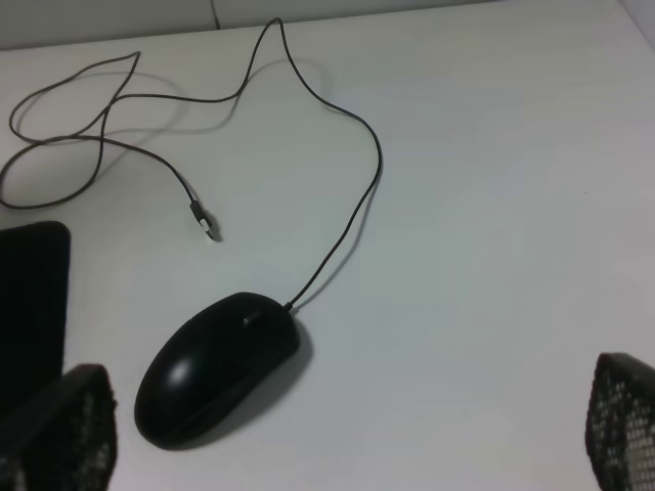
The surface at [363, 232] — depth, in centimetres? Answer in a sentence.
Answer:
The range from the camera to the surface at [363, 232] is 47.5 centimetres.
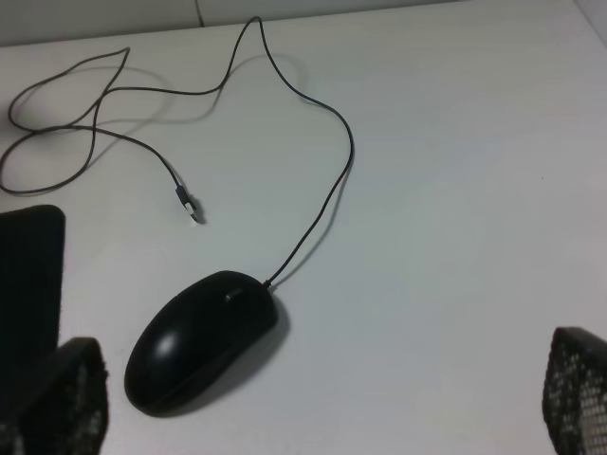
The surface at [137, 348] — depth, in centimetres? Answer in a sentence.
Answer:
The range from the camera to the surface at [137, 348] is 37.4 centimetres.
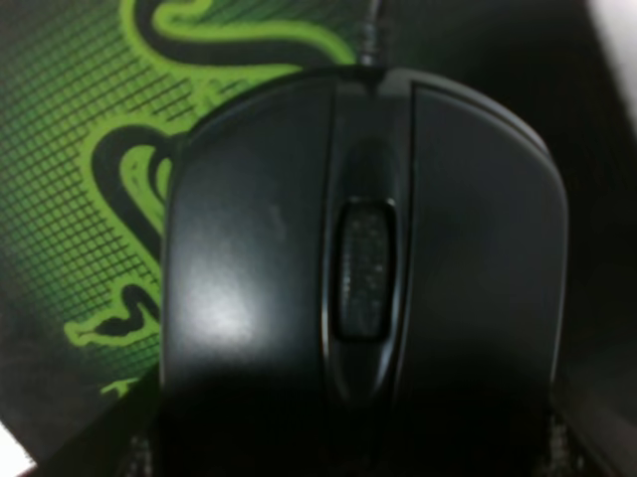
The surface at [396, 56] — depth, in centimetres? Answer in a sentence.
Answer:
The range from the camera to the surface at [396, 56] is 16.2 centimetres.
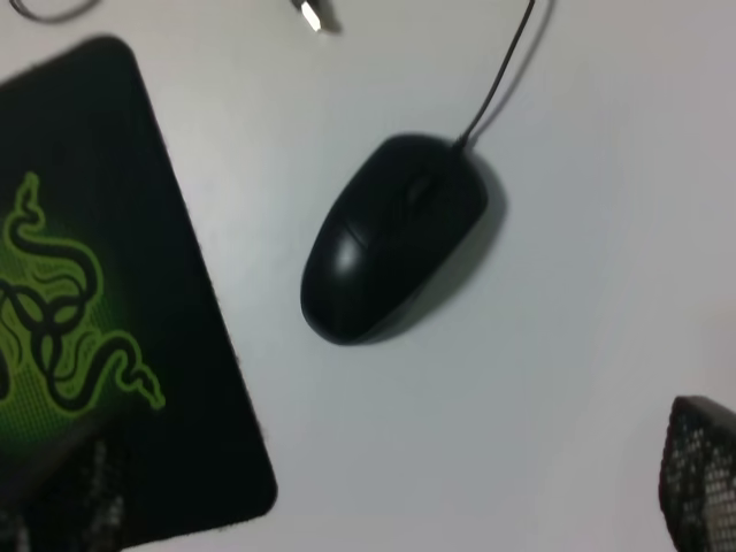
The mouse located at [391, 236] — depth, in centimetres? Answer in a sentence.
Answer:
The range from the camera to the mouse located at [391, 236] is 31.3 centimetres.
